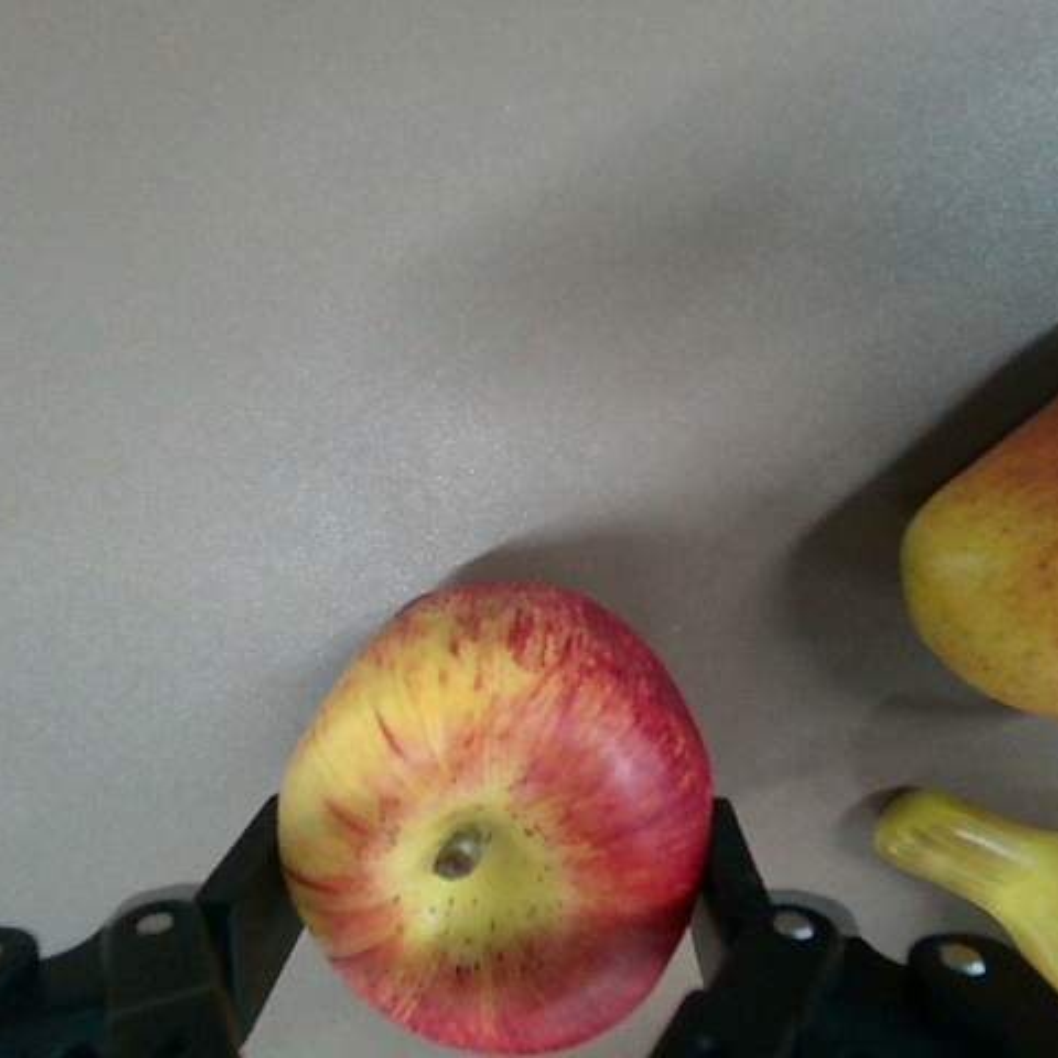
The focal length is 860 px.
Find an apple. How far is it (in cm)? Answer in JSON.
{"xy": [497, 787], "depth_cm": 12.1}
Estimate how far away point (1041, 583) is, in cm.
12.9
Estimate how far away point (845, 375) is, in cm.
16.7
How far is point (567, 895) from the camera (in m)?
0.12
